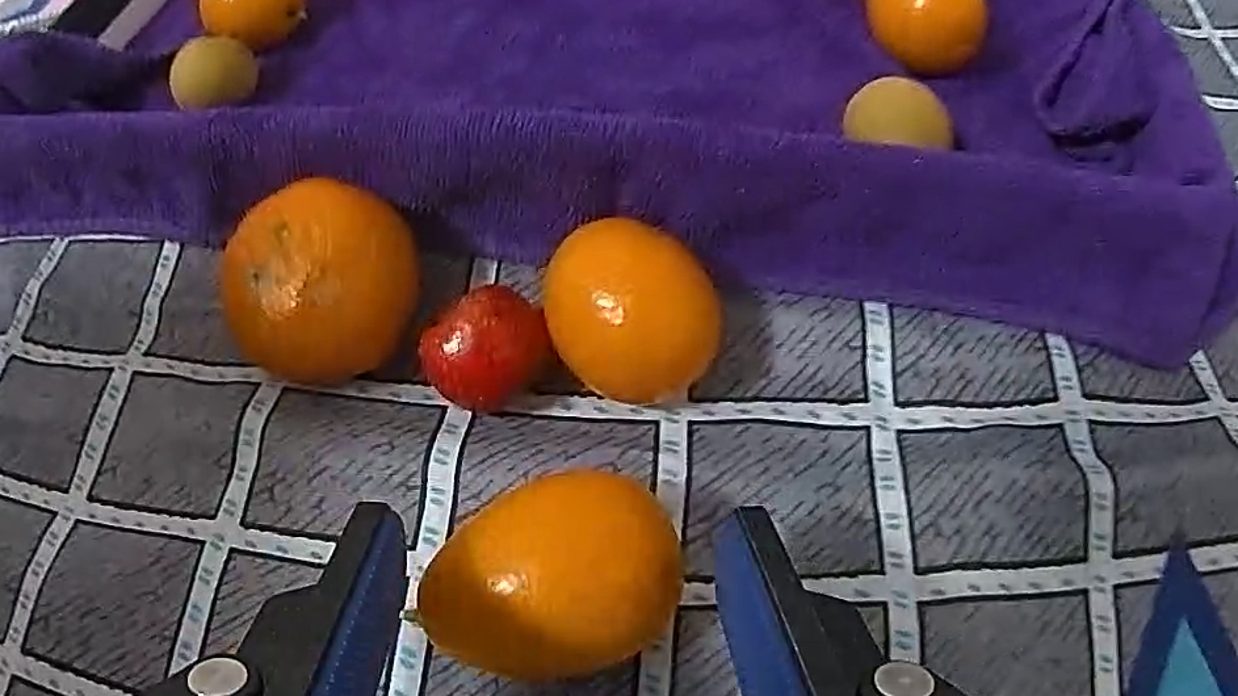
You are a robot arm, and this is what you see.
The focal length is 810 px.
Is the yellow fruit at pixel 562,573 too wide for fingers limited to a 8 cm opening? Return a boolean.
Answer: False
Moving the yellow fruit at pixel 562,573 toward the purple towel at pixel 584,40: up or down, as seen in the picture?
Answer: up
Taking the yellow fruit at pixel 562,573 as the reference, is the purple towel at pixel 584,40 farther or closer from the camera's point of view?
Answer: farther
